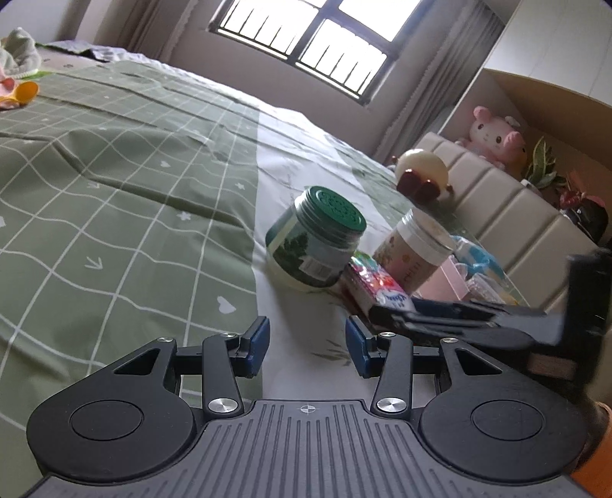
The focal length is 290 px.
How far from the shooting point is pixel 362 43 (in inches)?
67.82

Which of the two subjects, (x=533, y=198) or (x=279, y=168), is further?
(x=533, y=198)

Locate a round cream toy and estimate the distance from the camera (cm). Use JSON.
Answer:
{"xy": [420, 172], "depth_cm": 98.9}

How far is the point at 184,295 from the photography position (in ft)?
0.59

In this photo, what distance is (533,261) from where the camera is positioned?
2.170 feet

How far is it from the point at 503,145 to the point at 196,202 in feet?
4.85

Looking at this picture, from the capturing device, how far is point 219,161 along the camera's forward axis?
14.80 inches

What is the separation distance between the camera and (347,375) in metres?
0.21

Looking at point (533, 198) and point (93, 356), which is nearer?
point (93, 356)

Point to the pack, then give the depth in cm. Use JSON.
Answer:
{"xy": [376, 285], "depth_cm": 25.1}

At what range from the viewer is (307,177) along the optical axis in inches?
20.74

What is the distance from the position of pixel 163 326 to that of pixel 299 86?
209.9 centimetres

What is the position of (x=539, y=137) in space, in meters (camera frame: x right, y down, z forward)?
(1.384, -0.697, 1.174)

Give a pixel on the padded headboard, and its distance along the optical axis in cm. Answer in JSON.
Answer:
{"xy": [508, 215], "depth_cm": 79.4}

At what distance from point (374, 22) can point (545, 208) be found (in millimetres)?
1900

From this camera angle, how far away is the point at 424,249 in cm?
29.1

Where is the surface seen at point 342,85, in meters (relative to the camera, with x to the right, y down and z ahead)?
(0.272, -1.287, 1.909)

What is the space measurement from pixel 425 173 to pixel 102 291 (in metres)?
1.07

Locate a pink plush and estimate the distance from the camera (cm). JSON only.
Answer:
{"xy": [493, 140], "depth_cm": 116.6}

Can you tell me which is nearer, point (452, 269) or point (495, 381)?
point (495, 381)

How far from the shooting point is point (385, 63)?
71.14 inches
